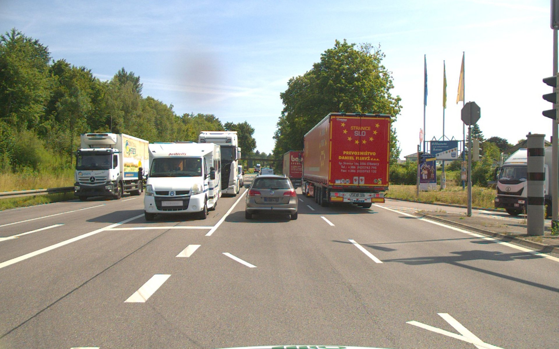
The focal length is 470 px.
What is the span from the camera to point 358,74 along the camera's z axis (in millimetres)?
67048

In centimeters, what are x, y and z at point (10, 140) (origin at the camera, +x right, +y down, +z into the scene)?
(-2568, -280, 4404)

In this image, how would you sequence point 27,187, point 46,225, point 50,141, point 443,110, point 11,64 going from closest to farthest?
point 46,225 → point 27,187 → point 443,110 → point 11,64 → point 50,141

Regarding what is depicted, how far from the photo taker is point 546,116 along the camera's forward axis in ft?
35.8

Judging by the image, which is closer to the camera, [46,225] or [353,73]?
[46,225]

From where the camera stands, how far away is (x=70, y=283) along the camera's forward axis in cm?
672

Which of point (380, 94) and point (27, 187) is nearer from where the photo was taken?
point (27, 187)

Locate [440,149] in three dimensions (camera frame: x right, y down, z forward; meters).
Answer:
(13.68, -1.81, 40.97)

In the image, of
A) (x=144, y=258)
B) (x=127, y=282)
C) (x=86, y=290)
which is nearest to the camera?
(x=86, y=290)

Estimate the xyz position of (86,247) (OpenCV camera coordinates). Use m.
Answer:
(-4.29, 1.56, 10.21)

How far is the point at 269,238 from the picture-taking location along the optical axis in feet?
37.7

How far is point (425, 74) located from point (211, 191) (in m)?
30.0

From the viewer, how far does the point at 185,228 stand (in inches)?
527

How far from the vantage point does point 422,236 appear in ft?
40.3

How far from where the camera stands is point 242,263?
8.23 metres

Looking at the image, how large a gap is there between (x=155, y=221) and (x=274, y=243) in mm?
6253

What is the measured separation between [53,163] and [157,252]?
4462cm

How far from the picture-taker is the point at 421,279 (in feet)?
23.3

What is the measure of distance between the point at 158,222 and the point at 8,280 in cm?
822

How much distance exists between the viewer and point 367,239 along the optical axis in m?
11.6

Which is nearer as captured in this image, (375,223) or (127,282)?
(127,282)

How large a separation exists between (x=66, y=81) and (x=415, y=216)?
192ft

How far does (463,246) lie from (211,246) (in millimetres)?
5808
